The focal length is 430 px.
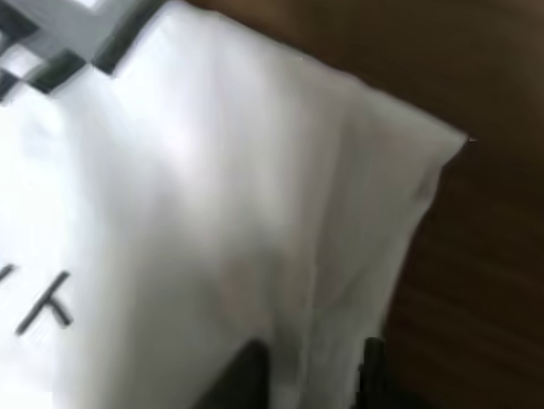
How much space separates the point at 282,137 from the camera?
0.399ft

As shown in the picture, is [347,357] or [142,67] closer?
[347,357]

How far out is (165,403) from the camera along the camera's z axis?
11.3cm

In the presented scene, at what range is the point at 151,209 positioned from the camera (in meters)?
0.124

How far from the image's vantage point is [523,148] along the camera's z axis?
11.3 centimetres

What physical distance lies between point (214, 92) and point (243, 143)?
0.019 m

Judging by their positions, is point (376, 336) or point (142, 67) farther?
point (142, 67)

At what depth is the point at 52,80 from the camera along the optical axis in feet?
0.438

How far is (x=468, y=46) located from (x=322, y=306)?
8.6 centimetres

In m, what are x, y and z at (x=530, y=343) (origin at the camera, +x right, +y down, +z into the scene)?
(0.067, 0.036, 0.104)

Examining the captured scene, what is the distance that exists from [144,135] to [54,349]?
6.4 cm

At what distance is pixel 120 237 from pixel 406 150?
8.4cm

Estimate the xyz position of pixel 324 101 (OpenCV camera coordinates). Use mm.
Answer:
(15, -30, 123)

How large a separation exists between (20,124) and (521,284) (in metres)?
0.149

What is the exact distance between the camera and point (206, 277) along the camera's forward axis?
0.119 m

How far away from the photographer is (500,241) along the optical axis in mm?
109

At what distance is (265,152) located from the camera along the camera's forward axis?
0.122 m

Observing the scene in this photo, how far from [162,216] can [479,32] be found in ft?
0.351

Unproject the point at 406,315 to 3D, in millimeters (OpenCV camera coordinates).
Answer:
(35, 29, 108)

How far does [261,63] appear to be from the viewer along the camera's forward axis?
0.418 feet
